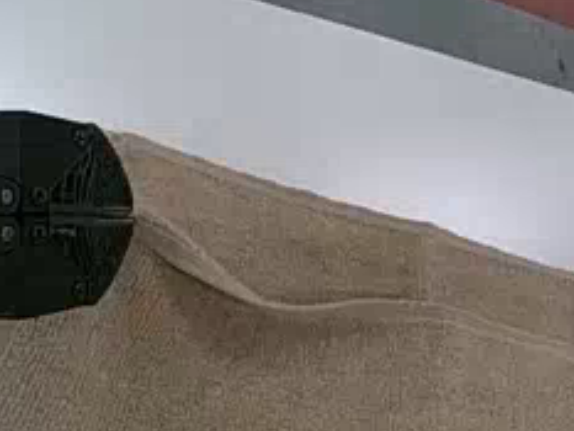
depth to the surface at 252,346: 10.6 in
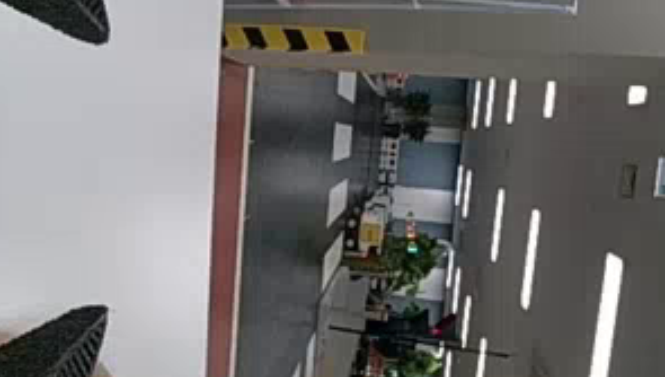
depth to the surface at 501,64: 88.5 in
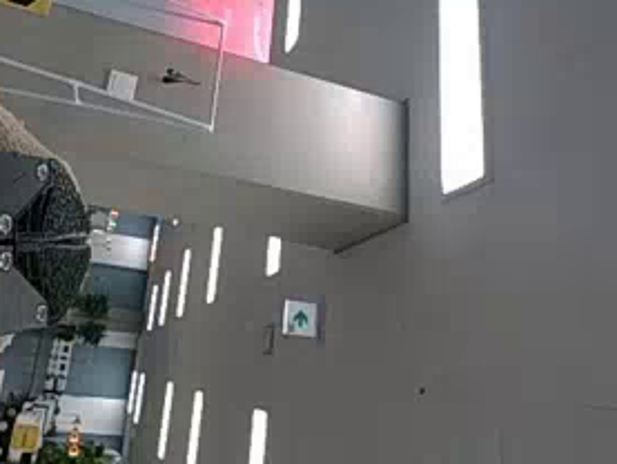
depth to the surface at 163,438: 295.2 in
